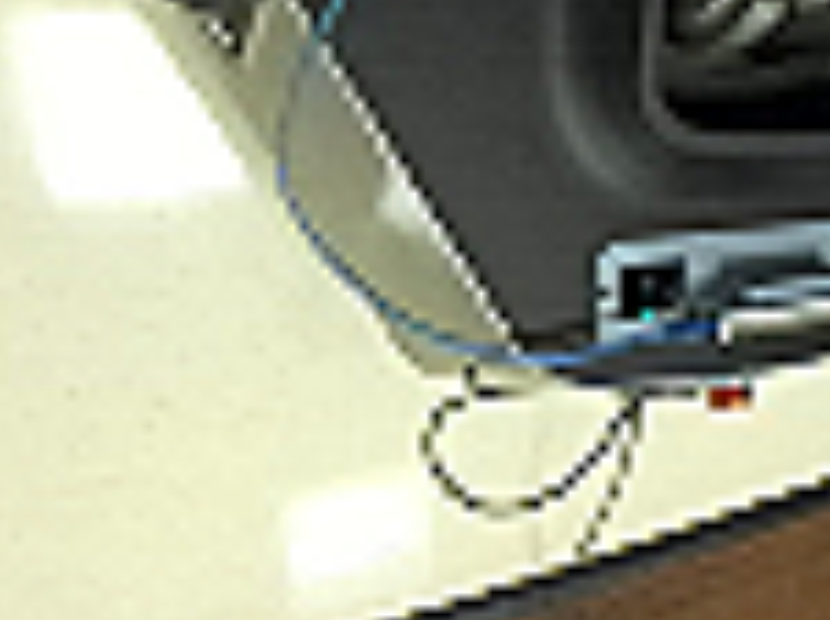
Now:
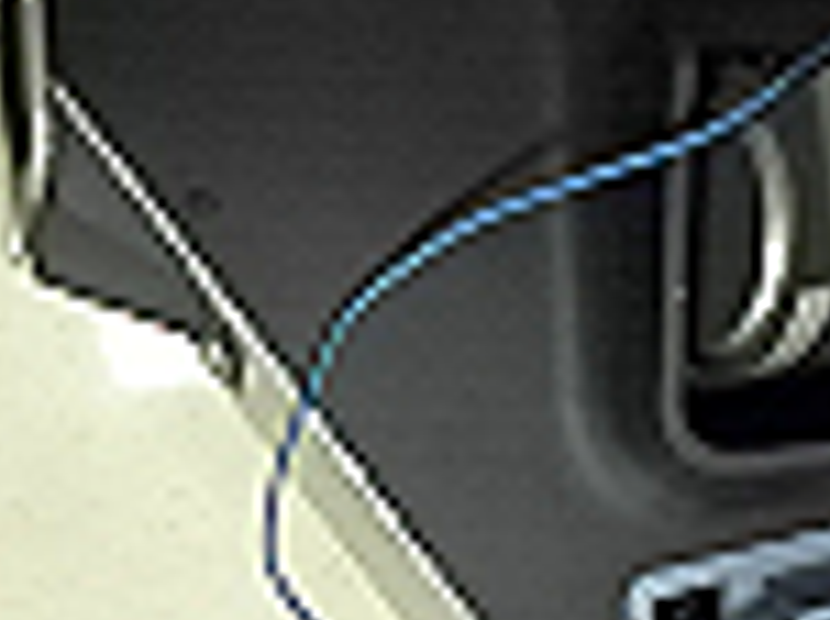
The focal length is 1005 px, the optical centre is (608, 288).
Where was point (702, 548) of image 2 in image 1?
[668, 224]
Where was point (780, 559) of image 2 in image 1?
[734, 247]
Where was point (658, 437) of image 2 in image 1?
[636, 110]
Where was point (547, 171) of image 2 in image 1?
out of view
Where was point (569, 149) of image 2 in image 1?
out of view
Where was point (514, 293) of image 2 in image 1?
out of view
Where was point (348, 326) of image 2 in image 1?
out of view
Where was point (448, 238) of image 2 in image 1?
out of view
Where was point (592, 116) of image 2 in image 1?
out of view
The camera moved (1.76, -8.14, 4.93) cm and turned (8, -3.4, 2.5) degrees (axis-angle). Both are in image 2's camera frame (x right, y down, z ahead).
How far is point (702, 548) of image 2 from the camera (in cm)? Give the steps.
Same point in image 1: (668, 224)
Lens distortion: small
Corrected for the turn = (668, 224) rotated by (-8, 3.4, -2.5) degrees = (728, 361)
Disparity in y = 361 − 548 = -187 px
Pixels from centre = 361 − 288 = 73 px
Depth = (focal length × move down − pixels from centre × move ahead) ÷ disparity = (1005 × (-8.14) − 73 × 4.93) ÷ (-187) = (-8180.7 − 359.89) ÷ (-187) = -8540.59 ÷ (-187) = 45.7 cm
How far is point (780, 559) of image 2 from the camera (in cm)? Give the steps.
Same point in image 1: (734, 247)
Lens distortion: small
Corrected for the turn = (734, 247) rotated by (-8, 3.4, -2.5) degrees = (797, 381)
Disparity in y = 381 − 559 = -178 px
Pixels from centre = 381 − 288 = 93 px
Depth = (focal length × move down − pixels from centre × move ahead) ÷ disparity = (1005 × (-8.14) − 93 × 4.93) ÷ (-178) = (-8180.7 − 458.49) ÷ (-178) = -8639.19 ÷ (-178) = 48.5 cm
